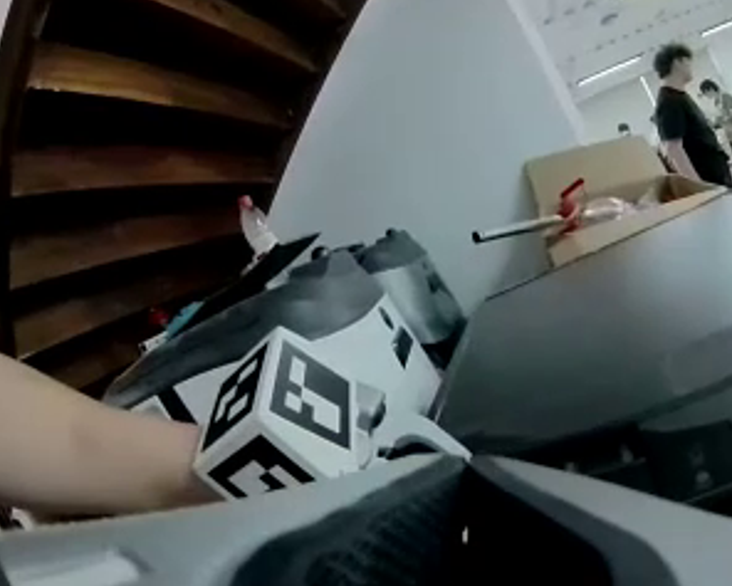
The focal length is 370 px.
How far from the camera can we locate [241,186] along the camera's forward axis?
182.7 cm

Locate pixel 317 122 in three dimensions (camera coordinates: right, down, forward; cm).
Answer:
(-25.8, -81.9, 174.3)

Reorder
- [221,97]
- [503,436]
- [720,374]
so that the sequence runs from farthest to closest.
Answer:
[221,97] > [503,436] > [720,374]

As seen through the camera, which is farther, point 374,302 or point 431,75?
point 431,75

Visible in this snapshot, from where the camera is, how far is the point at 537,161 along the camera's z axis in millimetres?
1447

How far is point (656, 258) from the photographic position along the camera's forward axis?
45.4cm

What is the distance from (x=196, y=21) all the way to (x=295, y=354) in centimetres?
126.5

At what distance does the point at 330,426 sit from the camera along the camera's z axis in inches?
7.90

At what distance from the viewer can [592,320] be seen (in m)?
0.401

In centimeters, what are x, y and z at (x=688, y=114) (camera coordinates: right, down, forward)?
(188.2, -108.8, 154.7)

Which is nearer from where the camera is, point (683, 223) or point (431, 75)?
point (683, 223)

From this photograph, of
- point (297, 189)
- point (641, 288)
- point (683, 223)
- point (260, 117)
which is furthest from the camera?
point (297, 189)

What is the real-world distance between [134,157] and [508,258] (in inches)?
62.19

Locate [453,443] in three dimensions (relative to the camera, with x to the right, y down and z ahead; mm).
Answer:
(67, 124, 287)

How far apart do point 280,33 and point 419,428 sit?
1701 millimetres

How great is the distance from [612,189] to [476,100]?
2.374 ft

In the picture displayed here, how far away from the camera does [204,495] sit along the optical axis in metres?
0.219

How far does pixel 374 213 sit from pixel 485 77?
0.825 metres

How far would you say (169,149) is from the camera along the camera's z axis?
1.355 metres

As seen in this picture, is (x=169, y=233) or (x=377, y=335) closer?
(x=377, y=335)

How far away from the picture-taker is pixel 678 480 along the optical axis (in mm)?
202

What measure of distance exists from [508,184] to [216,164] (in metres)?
1.284

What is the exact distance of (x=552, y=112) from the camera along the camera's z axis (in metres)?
1.401
